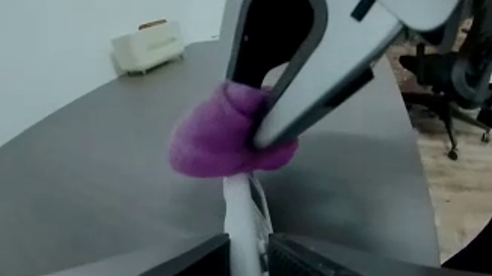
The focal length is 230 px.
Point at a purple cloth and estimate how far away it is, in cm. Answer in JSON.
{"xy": [219, 134], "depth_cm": 11.7}
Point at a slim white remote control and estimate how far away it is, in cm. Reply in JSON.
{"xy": [245, 264], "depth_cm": 8.2}
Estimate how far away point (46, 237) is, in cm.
17.0
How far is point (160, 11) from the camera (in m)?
0.826
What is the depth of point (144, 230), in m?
0.172
